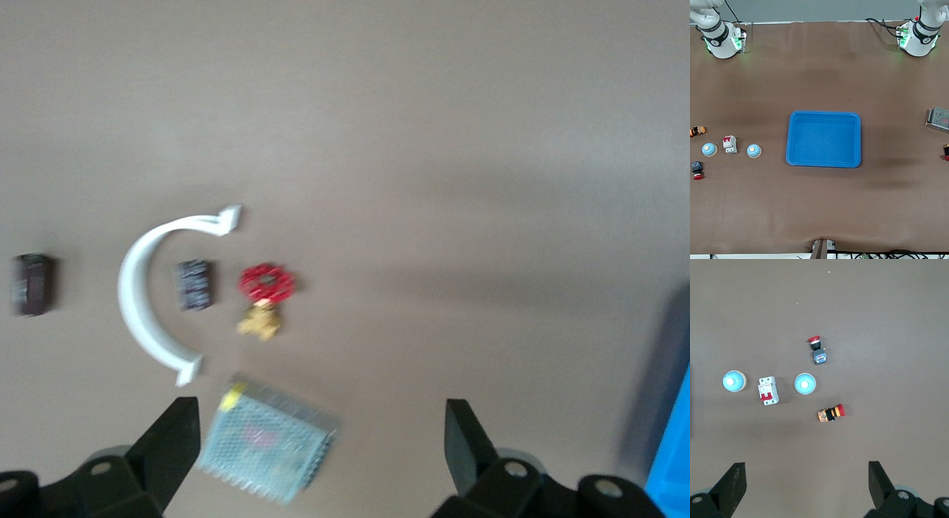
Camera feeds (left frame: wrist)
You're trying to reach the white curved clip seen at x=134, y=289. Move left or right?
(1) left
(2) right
1
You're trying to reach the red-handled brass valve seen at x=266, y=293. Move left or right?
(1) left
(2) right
1
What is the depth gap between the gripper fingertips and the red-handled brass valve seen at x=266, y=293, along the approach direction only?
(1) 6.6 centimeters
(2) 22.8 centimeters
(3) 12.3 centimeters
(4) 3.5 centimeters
2
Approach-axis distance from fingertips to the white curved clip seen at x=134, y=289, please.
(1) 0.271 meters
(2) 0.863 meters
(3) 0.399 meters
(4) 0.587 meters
1
